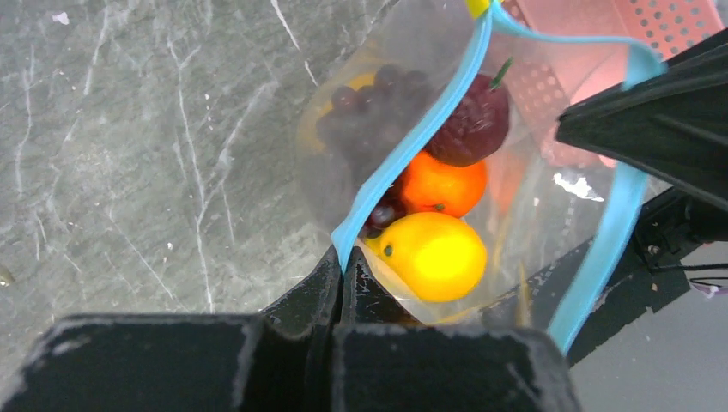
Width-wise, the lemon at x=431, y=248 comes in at 63 millimetres.
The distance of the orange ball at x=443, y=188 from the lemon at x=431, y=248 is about 43 millimetres.
